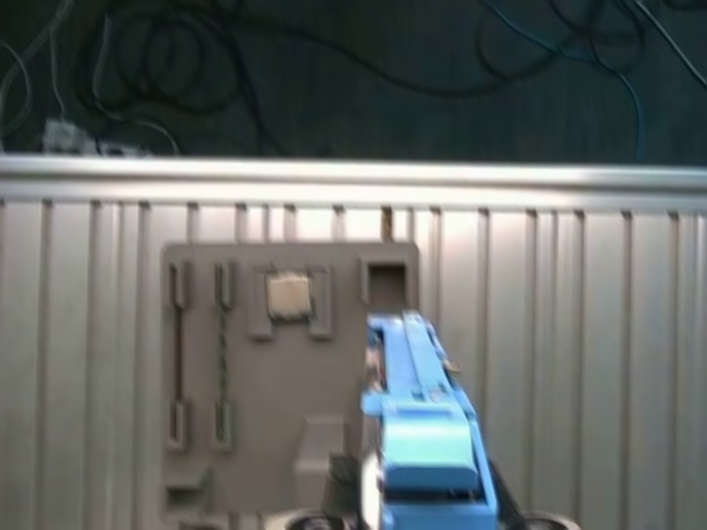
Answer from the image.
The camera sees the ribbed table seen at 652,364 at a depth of 51.4 cm.
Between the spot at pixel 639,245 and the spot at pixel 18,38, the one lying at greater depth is the spot at pixel 18,38.
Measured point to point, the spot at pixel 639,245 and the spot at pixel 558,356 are 11.4 cm apart.
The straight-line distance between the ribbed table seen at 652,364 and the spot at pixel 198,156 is 106.7 cm.
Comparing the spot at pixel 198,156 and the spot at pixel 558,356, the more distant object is the spot at pixel 198,156.
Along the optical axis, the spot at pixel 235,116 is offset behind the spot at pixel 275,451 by 84.1 cm.
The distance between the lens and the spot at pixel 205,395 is 50.5 cm.
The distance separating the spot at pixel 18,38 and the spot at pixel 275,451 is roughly 125.0 cm.
